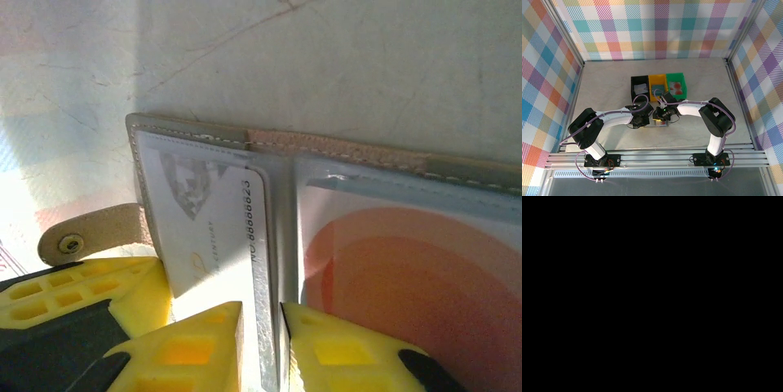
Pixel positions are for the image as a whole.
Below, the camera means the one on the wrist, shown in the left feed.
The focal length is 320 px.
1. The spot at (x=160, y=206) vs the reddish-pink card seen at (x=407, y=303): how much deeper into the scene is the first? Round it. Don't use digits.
Four centimetres
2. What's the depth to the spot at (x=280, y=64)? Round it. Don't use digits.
Seven centimetres
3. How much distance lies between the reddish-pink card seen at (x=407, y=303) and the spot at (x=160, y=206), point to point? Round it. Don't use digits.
Nine centimetres
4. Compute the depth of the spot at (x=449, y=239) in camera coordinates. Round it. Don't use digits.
Six centimetres
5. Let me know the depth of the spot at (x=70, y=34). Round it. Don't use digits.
Thirteen centimetres
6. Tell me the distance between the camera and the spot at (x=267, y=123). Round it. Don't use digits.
Eight centimetres
